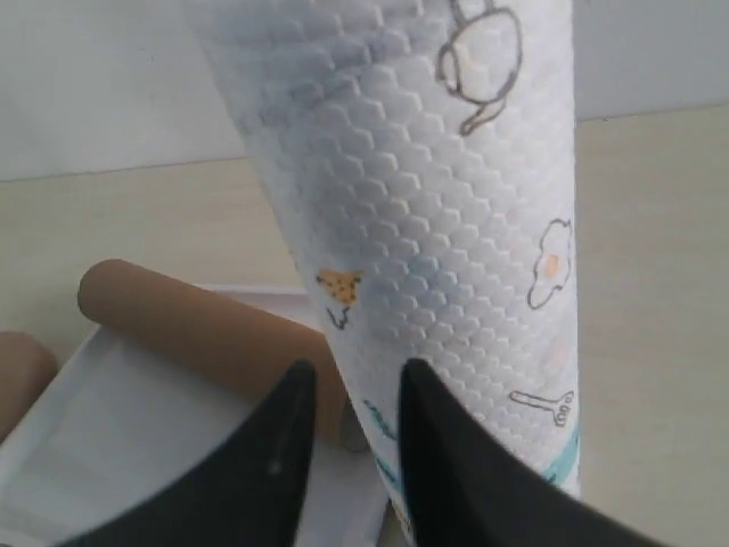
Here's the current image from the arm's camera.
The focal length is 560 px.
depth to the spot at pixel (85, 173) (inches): 28.3
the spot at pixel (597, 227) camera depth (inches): 15.5
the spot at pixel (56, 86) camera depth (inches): 24.5
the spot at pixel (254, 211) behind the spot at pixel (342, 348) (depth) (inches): 14.8
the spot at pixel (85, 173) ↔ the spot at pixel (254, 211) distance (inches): 12.2
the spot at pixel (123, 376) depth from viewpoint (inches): 15.8
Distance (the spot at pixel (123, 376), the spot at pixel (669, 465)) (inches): 13.4
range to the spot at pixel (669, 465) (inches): 10.2
